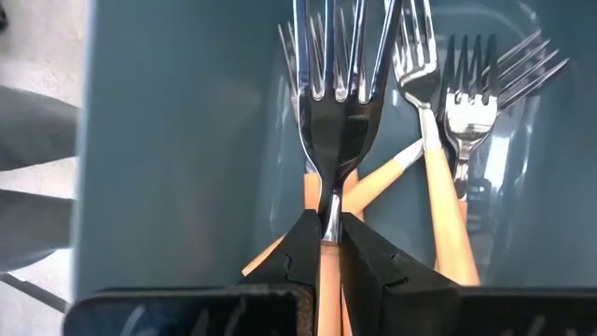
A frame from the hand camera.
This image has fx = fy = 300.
Operator: Of the spot at [244, 159] and the spot at [210, 81], which one is farther from the camera?
Robot: It would be the spot at [244, 159].
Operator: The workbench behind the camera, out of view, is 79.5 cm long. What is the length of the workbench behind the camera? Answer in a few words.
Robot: 79.5 cm
Operator: What is the depth value of the orange-handled fork at [328, 140] in m?
Robot: Around 0.094 metres.
Operator: Compute the depth of the orange-handled forks at [446, 187] in camera coordinates. Measure in m.
Robot: Around 0.158 metres.
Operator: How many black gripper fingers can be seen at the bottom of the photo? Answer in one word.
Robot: Two
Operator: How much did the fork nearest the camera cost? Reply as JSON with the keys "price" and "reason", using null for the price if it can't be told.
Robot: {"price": null, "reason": "The photo doesn't show what the fork cost."}
Operator: The spot at [113, 47] vs the spot at [396, 206], which is nearer the lens?
Robot: Going with the spot at [113, 47].
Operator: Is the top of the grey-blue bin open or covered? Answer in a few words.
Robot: Open on top
